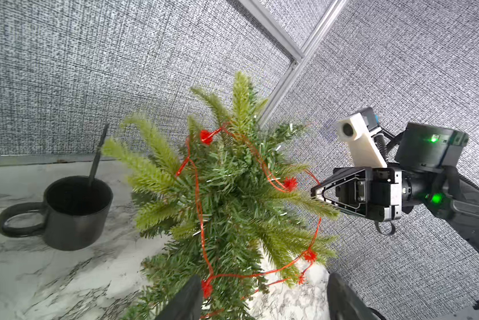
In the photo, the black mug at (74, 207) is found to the left of the gripper.
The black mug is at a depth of 13.4 inches.
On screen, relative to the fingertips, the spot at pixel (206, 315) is lower.
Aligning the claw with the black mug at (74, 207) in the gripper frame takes 13.1 inches left and 4.5 inches down.
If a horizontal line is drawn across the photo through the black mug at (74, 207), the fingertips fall below it.
